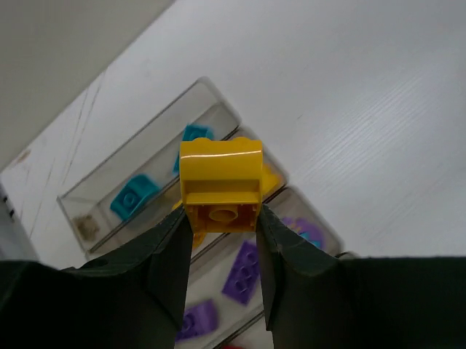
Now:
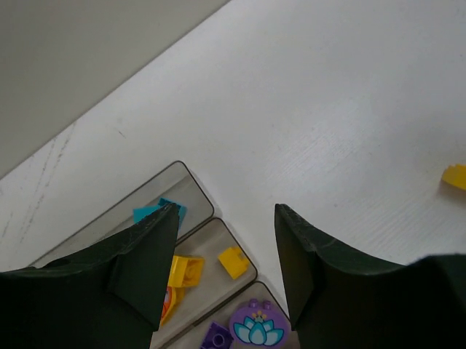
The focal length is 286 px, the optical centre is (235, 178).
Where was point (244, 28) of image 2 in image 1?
out of view
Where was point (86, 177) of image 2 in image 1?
[117, 119]
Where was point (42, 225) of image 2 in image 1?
[80, 167]
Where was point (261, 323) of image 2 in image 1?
hidden
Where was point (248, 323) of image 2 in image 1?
hidden
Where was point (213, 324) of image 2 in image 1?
[246, 242]
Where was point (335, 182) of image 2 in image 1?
[370, 95]
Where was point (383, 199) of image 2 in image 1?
[427, 106]
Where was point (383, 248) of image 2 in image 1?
[430, 157]
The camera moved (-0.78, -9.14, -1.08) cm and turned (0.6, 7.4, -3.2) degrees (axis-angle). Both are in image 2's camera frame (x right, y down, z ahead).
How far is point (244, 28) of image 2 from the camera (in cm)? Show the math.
In image 1: out of view, so can't triangulate
Depth ~ 41.9 cm
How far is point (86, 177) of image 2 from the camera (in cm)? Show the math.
In image 1: (117, 119)
Lens distortion: small
With the camera's turn undone = (117, 119) rotated by (-0.6, -7.4, 3.2) degrees = (75, 110)
Disparity in y = 110 - 177 = -67 px
Pixels from centre = 110 - 178 = -68 px
Depth = (focal length * move down - pixels from centre * move ahead) / disparity = (286 * (-9.14) - (-68) * (-1.08)) / (-67) = (-2614.04 - 73.44) / (-67) = -2687.48 / (-67) = 40.1 cm
